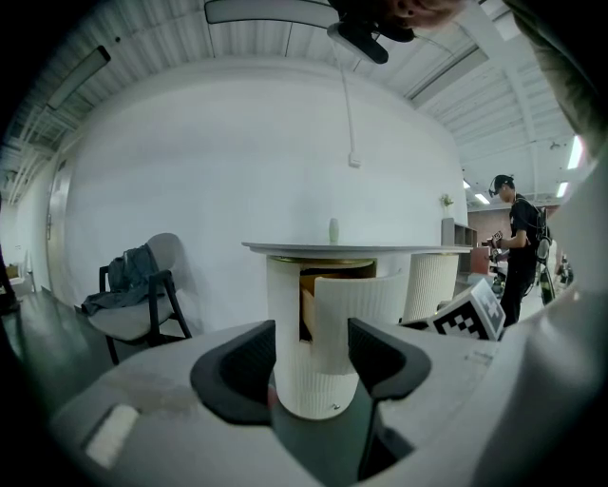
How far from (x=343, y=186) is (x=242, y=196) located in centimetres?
63.7

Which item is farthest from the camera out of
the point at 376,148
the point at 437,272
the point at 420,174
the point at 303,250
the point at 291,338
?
the point at 420,174

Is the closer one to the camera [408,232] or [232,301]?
[232,301]

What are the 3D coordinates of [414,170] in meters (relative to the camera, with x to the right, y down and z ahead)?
(0.995, -0.713, 1.059)

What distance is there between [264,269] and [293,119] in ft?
3.368

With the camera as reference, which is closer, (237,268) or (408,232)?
(237,268)

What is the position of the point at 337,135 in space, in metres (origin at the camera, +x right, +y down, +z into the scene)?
(0.217, -0.808, 0.872)

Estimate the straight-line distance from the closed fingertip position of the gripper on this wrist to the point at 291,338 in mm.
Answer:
335

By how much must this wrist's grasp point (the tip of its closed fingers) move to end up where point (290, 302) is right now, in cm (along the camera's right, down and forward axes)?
(-5.4, 9.4, 25.1)

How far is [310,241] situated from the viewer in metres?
0.863

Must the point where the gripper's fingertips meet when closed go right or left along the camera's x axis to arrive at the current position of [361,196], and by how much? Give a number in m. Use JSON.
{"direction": "right", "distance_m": 0.365}

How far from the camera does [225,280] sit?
76.2 centimetres

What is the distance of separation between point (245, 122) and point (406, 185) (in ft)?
4.349

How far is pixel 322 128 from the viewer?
33.25 inches

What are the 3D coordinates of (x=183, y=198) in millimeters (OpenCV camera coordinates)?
(-743, -293, 678)

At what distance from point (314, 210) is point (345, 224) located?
0.220m

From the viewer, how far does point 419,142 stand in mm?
1084

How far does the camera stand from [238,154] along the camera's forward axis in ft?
2.421

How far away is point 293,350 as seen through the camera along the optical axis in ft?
1.209

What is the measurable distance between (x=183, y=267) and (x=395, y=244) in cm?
147.6

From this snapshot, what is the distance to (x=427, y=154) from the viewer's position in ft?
3.663

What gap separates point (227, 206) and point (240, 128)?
21.21 inches

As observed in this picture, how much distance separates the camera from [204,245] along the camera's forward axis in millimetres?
725

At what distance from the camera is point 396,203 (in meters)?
1.010

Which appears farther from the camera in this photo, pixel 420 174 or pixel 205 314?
pixel 420 174

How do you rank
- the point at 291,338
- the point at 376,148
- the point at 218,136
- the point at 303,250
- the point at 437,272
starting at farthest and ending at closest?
the point at 376,148 → the point at 218,136 → the point at 437,272 → the point at 291,338 → the point at 303,250

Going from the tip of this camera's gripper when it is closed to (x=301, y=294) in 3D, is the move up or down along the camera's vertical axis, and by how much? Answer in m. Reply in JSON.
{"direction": "down", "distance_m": 0.068}
